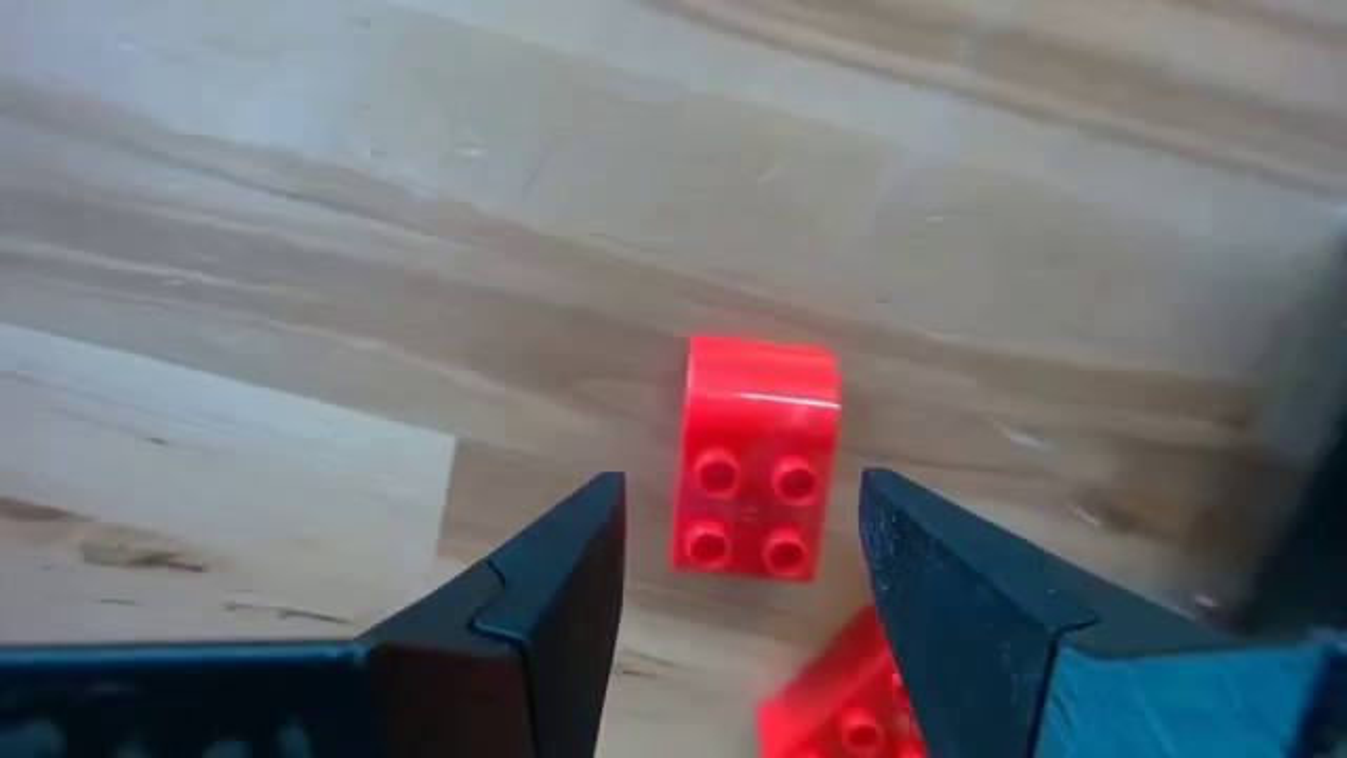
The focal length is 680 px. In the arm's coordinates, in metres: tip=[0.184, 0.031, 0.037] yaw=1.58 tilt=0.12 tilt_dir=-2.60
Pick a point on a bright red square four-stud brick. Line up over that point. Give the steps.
Bright red square four-stud brick: at (760, 485)
Where the gripper would land: (748, 431)
Offset right in the picture ≈ 0.003 m
Offset up in the picture ≈ -0.012 m
Picture right, in the arm's axes = (cos(yaw), sin(yaw)) = (cos(1.58), sin(1.58)) = (-0.009, 1.000)
Picture up, in the arm's axes = (-sin(yaw), cos(yaw)) = (-1.000, -0.009)
Move = offset right · picture right + offset up · picture up = 0.003 · (-0.009, 1.000) + (-0.012) · (-1.000, -0.009) = (0.012, 0.003) m
Goal = tip + move = (0.184, 0.031) + (0.012, 0.003) = (0.196, 0.034) m
Distance to move = √(0.012² + 0.003²) = 0.012 m
Lined up before the move (within 0.02 m)? 0.012 < 0.02, so yes
